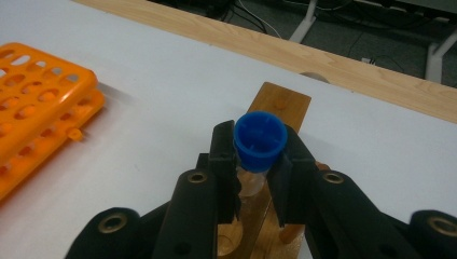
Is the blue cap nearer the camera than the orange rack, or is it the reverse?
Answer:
blue cap
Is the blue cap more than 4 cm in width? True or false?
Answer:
false
